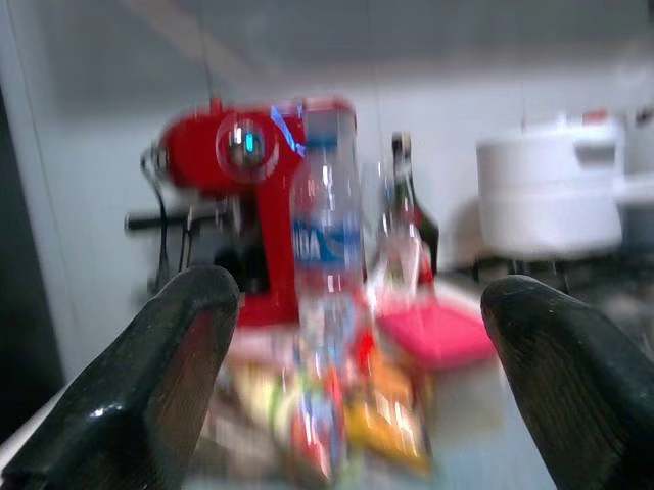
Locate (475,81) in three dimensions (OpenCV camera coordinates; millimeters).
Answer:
(289, -324, 822)

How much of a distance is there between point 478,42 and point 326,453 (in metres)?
0.83

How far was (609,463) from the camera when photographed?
0.197 ft

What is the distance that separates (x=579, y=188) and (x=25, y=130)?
2.783ft

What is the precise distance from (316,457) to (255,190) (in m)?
0.31

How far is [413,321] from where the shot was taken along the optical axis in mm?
321

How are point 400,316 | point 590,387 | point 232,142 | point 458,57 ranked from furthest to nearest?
point 458,57, point 232,142, point 400,316, point 590,387

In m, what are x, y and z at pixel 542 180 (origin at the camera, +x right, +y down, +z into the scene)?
(0.307, -0.093, 0.599)

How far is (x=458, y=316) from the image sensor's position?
12.62 inches

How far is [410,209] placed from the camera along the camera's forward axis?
63.8 cm

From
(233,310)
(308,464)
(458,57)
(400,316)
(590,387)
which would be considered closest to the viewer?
(590,387)

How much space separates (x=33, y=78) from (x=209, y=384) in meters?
0.79

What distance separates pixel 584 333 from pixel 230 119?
45.6 cm

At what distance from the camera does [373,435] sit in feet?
0.82

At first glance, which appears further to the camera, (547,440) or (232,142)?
(232,142)

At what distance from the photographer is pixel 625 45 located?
0.85 metres

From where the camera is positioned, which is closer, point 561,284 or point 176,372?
point 176,372

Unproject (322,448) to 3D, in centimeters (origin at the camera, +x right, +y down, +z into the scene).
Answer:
(-0.4, 11.6, 23.6)

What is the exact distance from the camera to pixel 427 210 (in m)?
0.80

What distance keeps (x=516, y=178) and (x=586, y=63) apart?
1.394ft

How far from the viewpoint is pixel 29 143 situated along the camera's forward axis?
0.67 metres

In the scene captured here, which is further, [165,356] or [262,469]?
[262,469]

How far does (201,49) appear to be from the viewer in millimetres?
713
